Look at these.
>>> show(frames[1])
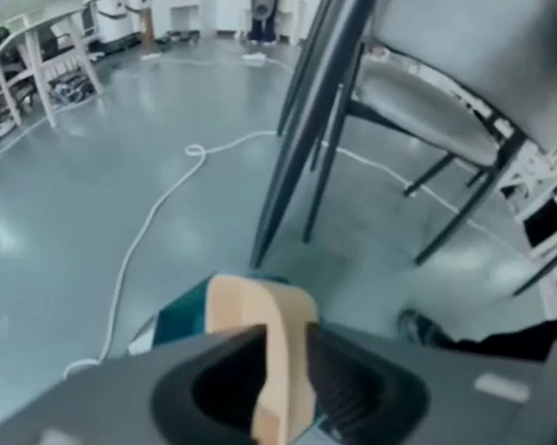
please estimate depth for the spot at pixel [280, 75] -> The camera is 148.5 cm from the spot at pixel [280, 75].
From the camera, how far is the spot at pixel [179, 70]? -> Close to 146.8 cm.
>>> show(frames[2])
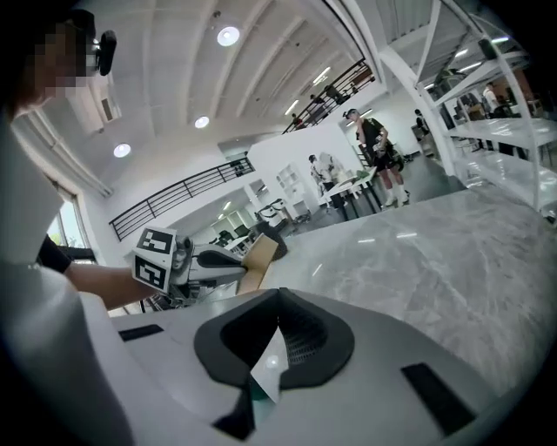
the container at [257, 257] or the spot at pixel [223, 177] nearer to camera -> The nearer one is the container at [257, 257].
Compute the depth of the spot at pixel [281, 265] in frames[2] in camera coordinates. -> Approximately 60.1 cm.
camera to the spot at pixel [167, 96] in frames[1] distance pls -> It's 112.1 cm away.
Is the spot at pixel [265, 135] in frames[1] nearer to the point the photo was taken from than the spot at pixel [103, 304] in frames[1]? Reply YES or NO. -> NO
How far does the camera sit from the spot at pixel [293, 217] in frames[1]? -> I'd say 65.9 cm.
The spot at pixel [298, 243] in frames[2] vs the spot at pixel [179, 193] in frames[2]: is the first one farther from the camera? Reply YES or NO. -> NO
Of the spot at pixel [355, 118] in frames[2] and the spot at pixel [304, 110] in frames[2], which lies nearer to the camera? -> The closer one is the spot at pixel [355, 118] in frames[2].
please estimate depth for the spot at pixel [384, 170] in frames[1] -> It's 86.2 cm away.
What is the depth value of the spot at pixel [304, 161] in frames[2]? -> Approximately 396.6 cm.
